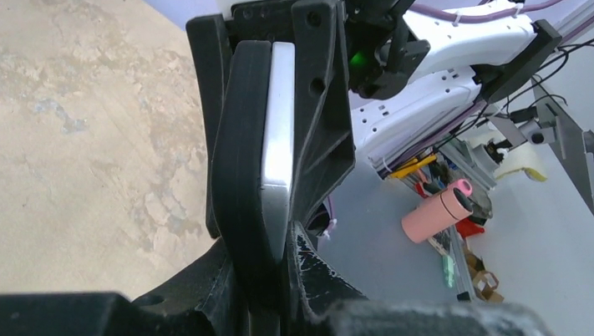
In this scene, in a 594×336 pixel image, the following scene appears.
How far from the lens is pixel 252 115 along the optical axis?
0.292 feet

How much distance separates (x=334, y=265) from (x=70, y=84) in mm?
452

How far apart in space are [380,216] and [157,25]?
1.879 feet

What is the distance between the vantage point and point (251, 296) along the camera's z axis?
10.4cm

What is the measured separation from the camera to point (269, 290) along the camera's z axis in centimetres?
10.3

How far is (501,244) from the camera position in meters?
2.879

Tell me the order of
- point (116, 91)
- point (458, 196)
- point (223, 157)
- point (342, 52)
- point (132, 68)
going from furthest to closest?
point (458, 196) > point (132, 68) > point (116, 91) > point (342, 52) > point (223, 157)

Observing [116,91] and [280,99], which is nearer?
[280,99]

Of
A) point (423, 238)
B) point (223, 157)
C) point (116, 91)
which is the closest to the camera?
point (223, 157)

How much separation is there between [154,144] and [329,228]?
0.310 m

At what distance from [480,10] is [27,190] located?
50.9 centimetres

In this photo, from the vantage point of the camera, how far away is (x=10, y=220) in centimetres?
31.7

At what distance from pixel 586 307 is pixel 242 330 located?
292.5 cm

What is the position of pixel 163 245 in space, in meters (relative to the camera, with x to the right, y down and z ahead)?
(-0.153, 0.088, 0.404)

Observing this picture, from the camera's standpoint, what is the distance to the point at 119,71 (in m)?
0.514

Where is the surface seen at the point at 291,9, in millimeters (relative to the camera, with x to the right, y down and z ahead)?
(-3, -79, 180)

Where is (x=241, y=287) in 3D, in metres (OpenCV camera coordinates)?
(-0.016, 0.034, 0.101)

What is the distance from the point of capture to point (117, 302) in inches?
1.37

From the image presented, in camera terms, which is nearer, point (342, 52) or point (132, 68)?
point (342, 52)

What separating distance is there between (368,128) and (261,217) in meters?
0.419

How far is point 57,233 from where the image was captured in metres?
0.337

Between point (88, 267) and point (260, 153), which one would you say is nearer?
point (260, 153)

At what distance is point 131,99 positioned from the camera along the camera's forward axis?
497 mm
